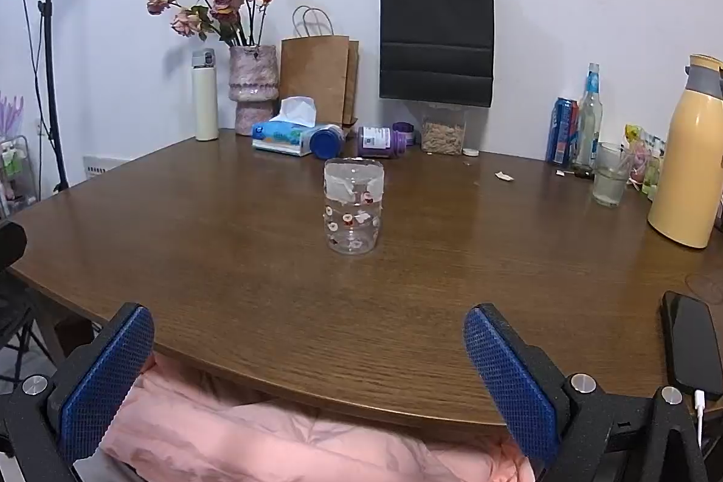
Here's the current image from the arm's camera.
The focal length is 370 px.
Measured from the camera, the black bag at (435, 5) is 688 millimetres away.
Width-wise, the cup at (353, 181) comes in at 60 millimetres.
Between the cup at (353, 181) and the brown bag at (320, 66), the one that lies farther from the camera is the brown bag.
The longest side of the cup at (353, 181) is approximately 105 millimetres.
